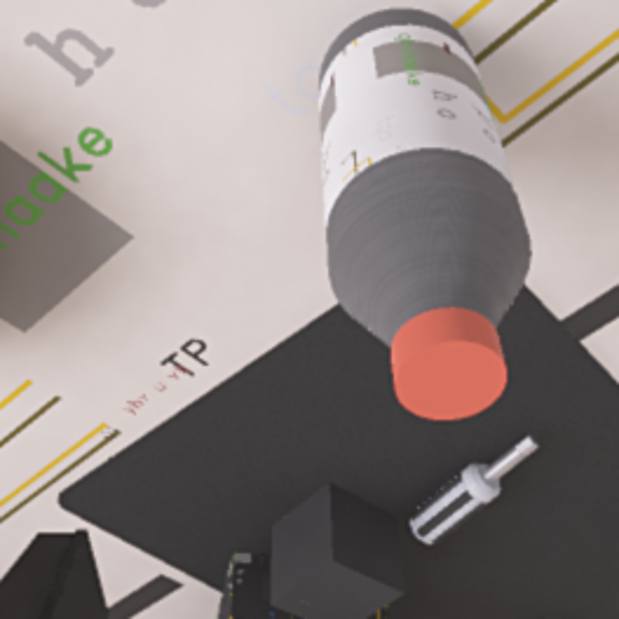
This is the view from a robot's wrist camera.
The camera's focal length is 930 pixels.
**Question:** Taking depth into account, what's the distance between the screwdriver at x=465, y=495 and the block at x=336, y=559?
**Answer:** 7.9 cm

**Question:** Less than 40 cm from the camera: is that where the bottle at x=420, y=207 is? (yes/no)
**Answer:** yes

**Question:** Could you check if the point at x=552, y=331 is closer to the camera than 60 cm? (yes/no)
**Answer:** yes

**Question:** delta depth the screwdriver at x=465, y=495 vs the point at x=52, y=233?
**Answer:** 9.2 cm

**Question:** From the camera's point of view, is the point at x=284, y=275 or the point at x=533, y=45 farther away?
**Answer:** the point at x=284, y=275

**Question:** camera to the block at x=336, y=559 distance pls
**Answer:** 49.4 cm

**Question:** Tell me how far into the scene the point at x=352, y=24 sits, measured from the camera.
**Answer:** 35.2 cm

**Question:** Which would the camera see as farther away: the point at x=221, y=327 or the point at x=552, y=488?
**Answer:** the point at x=552, y=488

